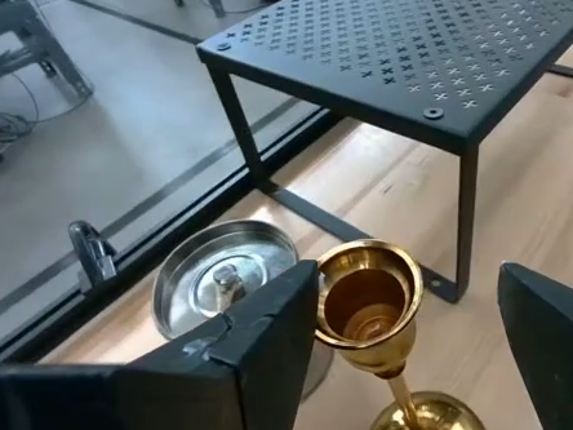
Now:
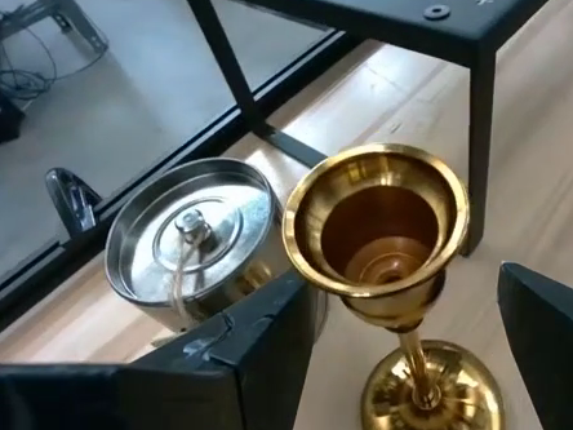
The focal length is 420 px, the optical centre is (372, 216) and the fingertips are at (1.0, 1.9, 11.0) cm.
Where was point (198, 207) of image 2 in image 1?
[230, 261]
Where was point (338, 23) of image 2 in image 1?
[352, 112]
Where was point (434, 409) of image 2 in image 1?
out of view
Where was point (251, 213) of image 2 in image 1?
[275, 267]
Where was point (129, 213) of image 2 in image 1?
[169, 265]
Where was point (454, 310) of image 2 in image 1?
[440, 360]
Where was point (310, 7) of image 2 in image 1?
[327, 98]
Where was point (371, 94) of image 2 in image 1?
[365, 156]
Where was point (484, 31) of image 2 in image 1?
[470, 130]
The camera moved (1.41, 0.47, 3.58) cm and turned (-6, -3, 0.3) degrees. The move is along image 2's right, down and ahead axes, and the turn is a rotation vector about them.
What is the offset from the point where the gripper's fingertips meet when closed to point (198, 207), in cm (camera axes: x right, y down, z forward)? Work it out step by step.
Match in image 1: (230, 261)
Lens distortion: small
With the camera's turn undone = (230, 261) rotated by (6, 3, -0.3) degrees = (255, 217)
Disparity in x = 255 − 198 = 57 px
Pixels from centre = 255 − 372 = -117 px
Depth = (focal length × move right − pixels from centre × move ahead) ÷ disparity = (420 × 1.41 − (-117) × 3.58) ÷ 57 = (592.2 − (-418.86)) ÷ 57 = 1011.06 ÷ 57 = 17.7 cm
Right of the camera = (x − centre x) × depth ÷ focal length = (198 − 372) × 17.7 ÷ 420 = -7.3 cm
Down from the camera = (y − centre y) × depth ÷ focal length = (207 − 216) × 17.7 ÷ 420 = -0.4 cm
From the fingertips = (right, down, depth) − fingertips = (-7.3, -0.4, 17.7) − (1.0, 1.9, 11.0) = (-8.3, -2.3, 6.7) cm
Between the fingers? no
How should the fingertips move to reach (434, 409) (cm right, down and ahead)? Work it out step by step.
Match in image 1: out of view, so can't triangulate
Depth ≈ 17.3 cm
Right of the camera = (x − centre x) × depth ÷ focal length = (434 − 372) × 17.3 ÷ 420 = 2.6 cm
Down from the camera = (y − centre y) × depth ÷ focal length = (409 − 216) × 17.3 ÷ 420 = 7.9 cm
From the fingertips = (right, down, depth) − fingertips = (2.6, 7.9, 17.3) − (1.0, 1.9, 11.0) = (1.6, 6.0, 6.3) cm
Between the fingers? no
